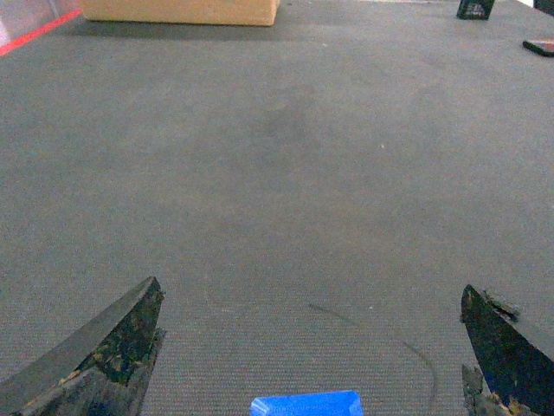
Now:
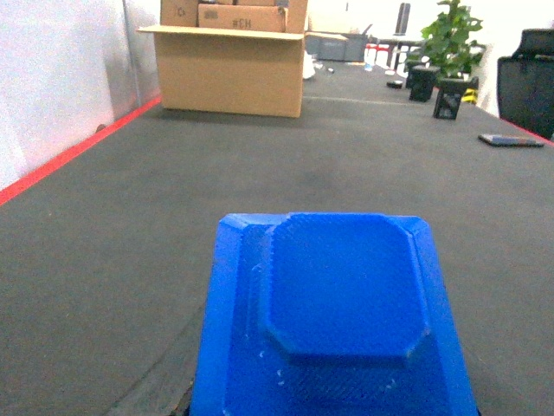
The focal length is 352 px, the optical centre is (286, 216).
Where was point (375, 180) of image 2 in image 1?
[373, 121]
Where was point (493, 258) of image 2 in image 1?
out of view
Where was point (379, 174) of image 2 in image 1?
[380, 110]
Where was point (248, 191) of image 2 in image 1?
[168, 152]
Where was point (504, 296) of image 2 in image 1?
out of view
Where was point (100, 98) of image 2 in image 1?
out of view
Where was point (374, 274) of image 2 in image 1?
moved
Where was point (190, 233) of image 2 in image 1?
[42, 246]
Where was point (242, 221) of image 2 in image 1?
moved
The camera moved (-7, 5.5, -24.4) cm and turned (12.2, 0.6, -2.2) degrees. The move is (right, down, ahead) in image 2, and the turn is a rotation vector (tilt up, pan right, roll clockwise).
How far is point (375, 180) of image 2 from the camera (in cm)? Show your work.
Match in image 1: (373, 121)
Lens distortion: small
Without the rotation = (373, 121) rotated by (-12.2, -0.6, 2.2) degrees = (368, 201)
Shift in y = 201 - 180 = 21 px
Pixels from centre = 201 - 216 = -15 px
Depth = (focal length * move down - pixels from centre * move ahead) / shift = (352 * 5.5 - (-15) * (-24.4)) / 21 = (1936 - 366) / 21 = 1570 / 21 = 74.8 cm
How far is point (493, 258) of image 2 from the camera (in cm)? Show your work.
Match in image 1: out of view, so can't triangulate
Depth: about 51.2 cm
